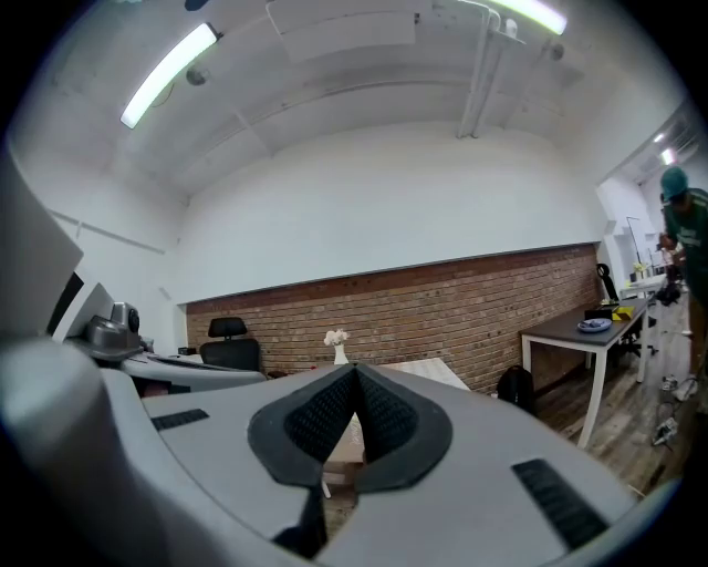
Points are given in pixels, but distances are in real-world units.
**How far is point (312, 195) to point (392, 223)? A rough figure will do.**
0.8 m

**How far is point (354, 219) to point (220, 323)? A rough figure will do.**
1.5 m

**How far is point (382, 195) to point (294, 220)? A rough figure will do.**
0.8 m

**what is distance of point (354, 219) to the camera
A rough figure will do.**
1.3 m from the camera.

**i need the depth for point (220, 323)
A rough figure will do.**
That's 1.3 m.

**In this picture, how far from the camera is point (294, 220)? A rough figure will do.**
The depth is 1.4 m.

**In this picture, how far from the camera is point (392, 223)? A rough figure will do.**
The camera is 1.3 m from point (392, 223).

